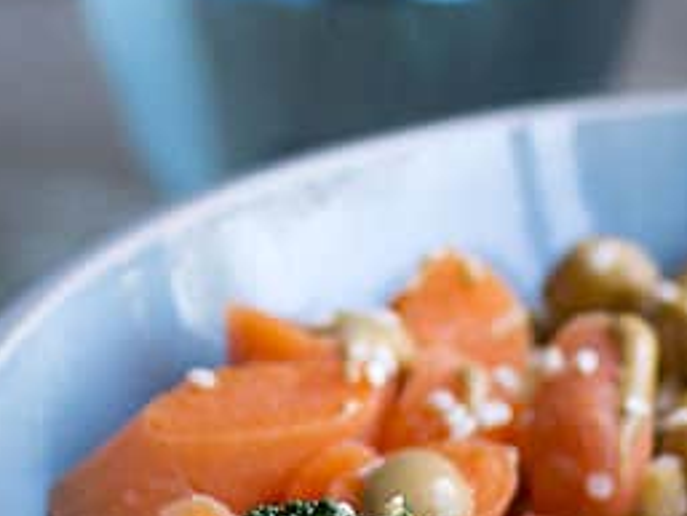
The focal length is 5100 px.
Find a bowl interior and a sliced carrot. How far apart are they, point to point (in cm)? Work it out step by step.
Bowl interior: at (570, 199), depth ≈ 60.7 cm
Sliced carrot: at (215, 445), depth ≈ 54.4 cm
Gap across the image ≈ 4.9 cm
Depth gap = 60.7 - 54.4 = 6.3 cm
Straight-line distance = √(gap across the image² + depth gap²) = √(4.9² + 6.3²) = 8.0 cm
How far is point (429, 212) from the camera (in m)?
0.598
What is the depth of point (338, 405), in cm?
55.2
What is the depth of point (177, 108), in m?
0.725
